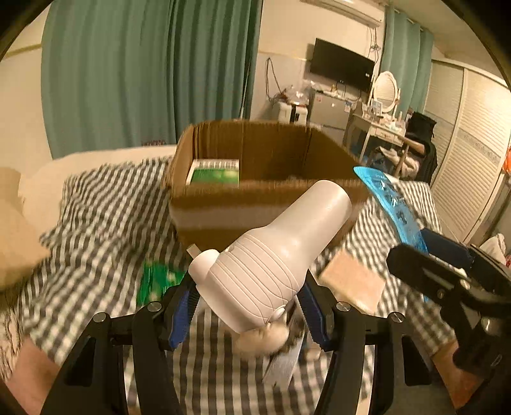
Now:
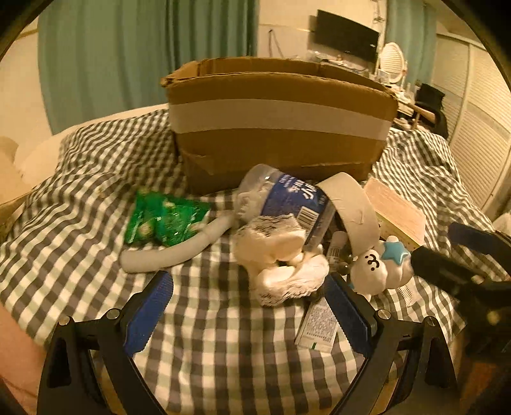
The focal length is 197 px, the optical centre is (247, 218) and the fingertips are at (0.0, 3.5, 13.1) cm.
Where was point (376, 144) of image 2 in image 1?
[348, 223]
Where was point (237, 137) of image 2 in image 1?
[224, 234]
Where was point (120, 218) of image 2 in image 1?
[131, 283]
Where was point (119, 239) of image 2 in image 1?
[133, 302]
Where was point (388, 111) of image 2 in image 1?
[361, 195]
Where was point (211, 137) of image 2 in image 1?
[203, 235]
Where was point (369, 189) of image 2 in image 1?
[335, 264]
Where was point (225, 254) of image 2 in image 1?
[214, 319]
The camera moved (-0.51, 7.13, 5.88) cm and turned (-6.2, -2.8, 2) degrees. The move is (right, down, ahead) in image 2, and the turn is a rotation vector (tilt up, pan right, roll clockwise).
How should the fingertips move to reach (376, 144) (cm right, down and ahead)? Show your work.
In image 1: (348, 223)
Lens distortion: too large to triangulate
Depth by eye ~ 20.7 cm
Right of the camera ~ 17.2 cm
Down from the camera ~ -9.9 cm
From the fingertips = (right, down, depth) - fingertips = (17.2, -9.9, 20.7) - (0.0, 3.5, 13.1) = (17.2, -13.4, 7.6) cm
Would closing now pinch that exact spot? no
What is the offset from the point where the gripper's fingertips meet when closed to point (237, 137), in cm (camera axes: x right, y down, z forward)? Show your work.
In image 1: (224, 234)
Lens distortion: too large to triangulate
Depth by eye ~ 17.7 cm
Right of the camera ~ -1.0 cm
Down from the camera ~ -7.8 cm
From the fingertips = (right, down, depth) - fingertips = (-1.0, -7.8, 17.7) - (0.0, 3.5, 13.1) = (-1.0, -11.3, 4.6) cm
Would closing now pinch that exact spot? no
